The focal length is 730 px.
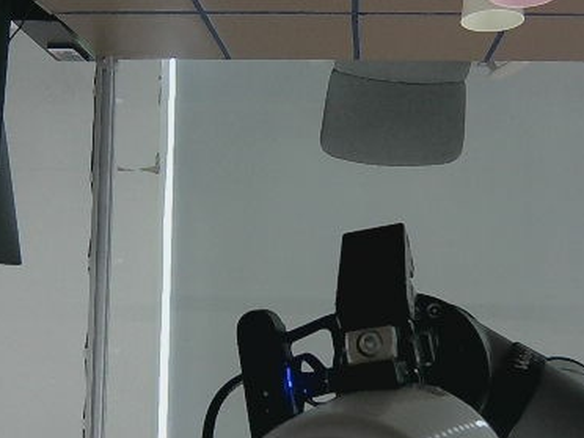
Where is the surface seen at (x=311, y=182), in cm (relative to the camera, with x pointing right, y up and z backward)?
(6.6, 12.1, -246.2)

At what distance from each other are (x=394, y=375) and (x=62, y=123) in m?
2.422

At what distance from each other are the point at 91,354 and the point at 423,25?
0.802 metres

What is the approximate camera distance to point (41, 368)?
2.471 metres

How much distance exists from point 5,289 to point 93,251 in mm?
1332

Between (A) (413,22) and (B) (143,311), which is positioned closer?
(A) (413,22)

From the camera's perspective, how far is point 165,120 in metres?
2.507

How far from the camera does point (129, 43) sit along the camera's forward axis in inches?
51.62

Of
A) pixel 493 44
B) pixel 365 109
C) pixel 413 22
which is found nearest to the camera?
pixel 413 22

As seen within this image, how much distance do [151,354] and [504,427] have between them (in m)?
2.117

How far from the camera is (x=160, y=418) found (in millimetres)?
2426

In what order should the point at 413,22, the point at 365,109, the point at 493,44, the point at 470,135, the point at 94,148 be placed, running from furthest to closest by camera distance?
the point at 470,135
the point at 365,109
the point at 94,148
the point at 493,44
the point at 413,22

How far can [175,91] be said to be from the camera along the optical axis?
2523 millimetres

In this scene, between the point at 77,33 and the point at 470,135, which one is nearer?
the point at 77,33

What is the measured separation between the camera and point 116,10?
114.7 centimetres

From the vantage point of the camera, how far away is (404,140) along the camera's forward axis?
6.730 feet

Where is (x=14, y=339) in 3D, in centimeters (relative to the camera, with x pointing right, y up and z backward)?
(-93.3, -40.9, -248.7)

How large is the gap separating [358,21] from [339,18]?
0.031 m

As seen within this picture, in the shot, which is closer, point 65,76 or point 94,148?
point 94,148

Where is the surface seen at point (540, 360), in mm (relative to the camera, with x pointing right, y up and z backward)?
(164, -93, -472)

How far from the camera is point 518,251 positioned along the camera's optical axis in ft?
7.844

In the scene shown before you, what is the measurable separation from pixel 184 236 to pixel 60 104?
24.25 inches

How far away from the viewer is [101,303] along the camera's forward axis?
1322mm
